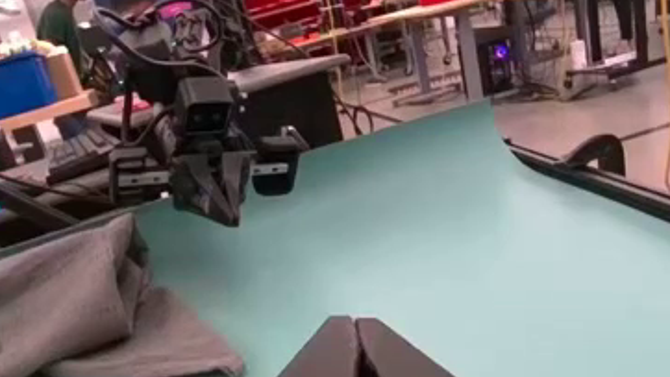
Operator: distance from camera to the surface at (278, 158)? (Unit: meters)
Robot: 0.624 m
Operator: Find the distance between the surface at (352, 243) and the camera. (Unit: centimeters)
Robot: 65.2 cm
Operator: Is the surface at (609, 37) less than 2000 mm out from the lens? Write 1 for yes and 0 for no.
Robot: 0
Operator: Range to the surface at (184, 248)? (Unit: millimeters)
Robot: 764 mm
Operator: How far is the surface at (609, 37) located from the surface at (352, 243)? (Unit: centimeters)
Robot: 541.0 cm
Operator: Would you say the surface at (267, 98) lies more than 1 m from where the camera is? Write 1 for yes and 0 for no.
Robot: 1
